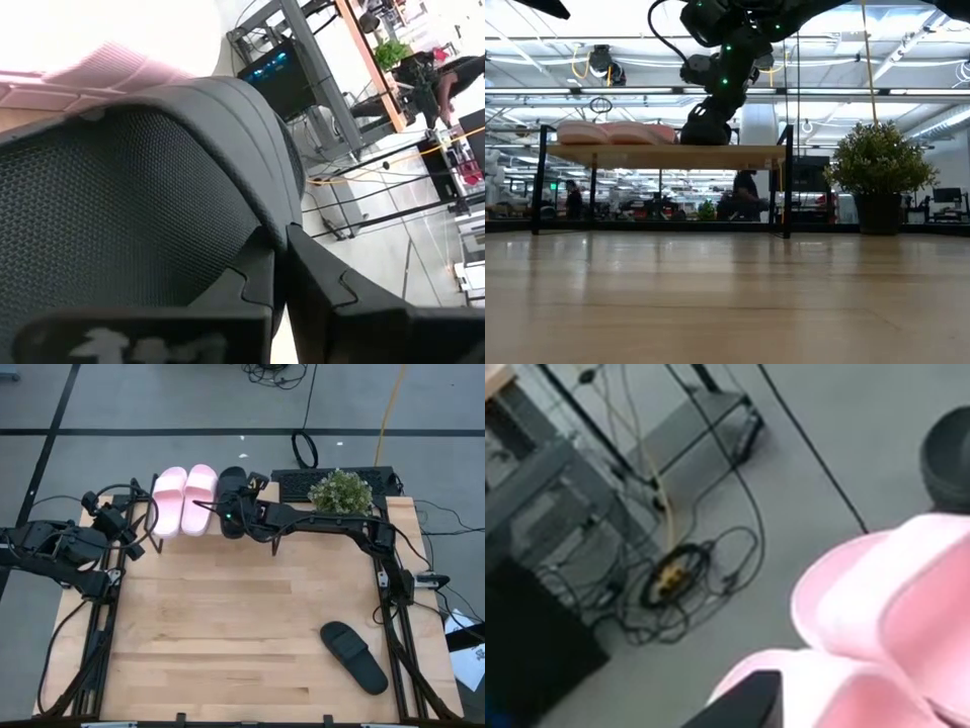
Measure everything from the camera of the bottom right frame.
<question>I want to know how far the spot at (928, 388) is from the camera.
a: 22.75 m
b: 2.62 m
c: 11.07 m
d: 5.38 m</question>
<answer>b</answer>
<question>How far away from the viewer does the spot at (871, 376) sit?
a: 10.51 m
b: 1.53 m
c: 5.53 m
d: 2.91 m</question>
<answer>d</answer>
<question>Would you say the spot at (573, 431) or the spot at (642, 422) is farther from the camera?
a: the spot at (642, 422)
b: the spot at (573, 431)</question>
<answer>a</answer>
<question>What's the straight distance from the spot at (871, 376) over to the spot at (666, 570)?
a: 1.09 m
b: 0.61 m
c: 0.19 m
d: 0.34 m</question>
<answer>a</answer>
